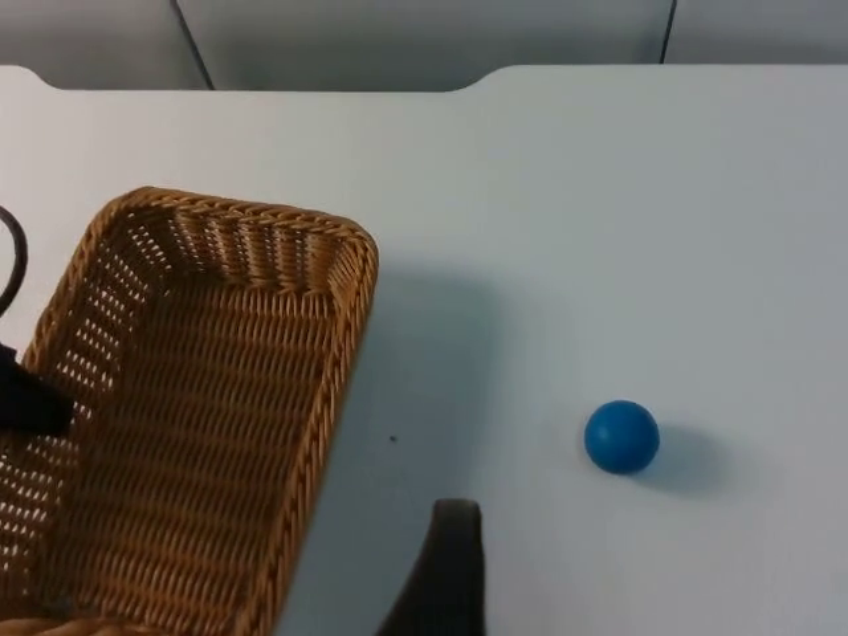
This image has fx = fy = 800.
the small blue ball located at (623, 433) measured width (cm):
4
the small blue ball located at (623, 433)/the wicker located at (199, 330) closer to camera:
small blue ball
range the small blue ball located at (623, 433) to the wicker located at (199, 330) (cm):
30
